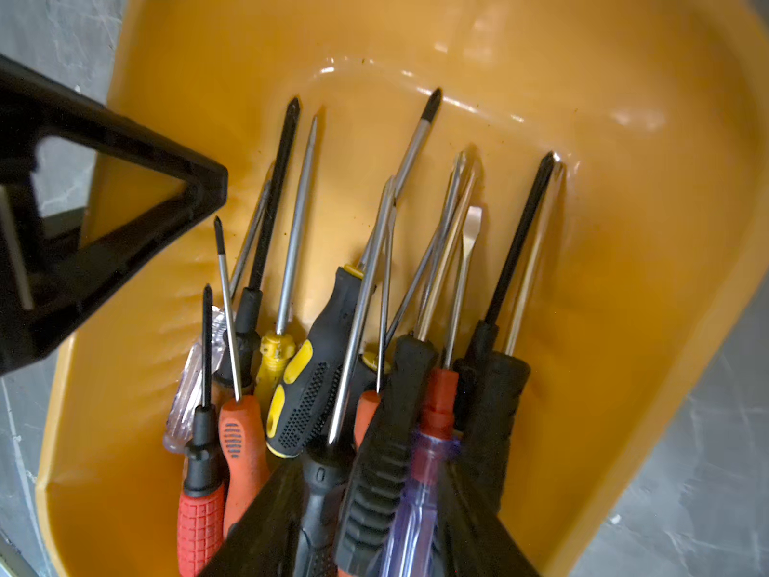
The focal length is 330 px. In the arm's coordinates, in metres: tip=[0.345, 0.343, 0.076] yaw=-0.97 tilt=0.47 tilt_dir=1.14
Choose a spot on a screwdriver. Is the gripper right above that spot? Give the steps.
Screwdriver: at (239, 416)
Spot straight below the gripper: (367, 457)
Offset right in the image ≈ -0.059 m
Offset up in the image ≈ -0.003 m
Image right, in the arm's axes = (cos(yaw), sin(yaw)) = (cos(-0.97), sin(-0.97)) = (0.565, -0.825)
Image up, in the arm's axes = (-sin(yaw), cos(yaw)) = (0.825, 0.565)
Move = offset right × image right + offset up × image up = -0.059 × (0.565, -0.825) + (-0.003) × (0.825, 0.565) = (-0.036, 0.047) m
Target = tip + move = (0.345, 0.343) + (-0.036, 0.047) = (0.309, 0.390) m
Length of the move = √((-0.036)² + 0.047²) = 0.059 m
Lined up (within 0.02 m)? 0.059 ≥ 0.02, so no
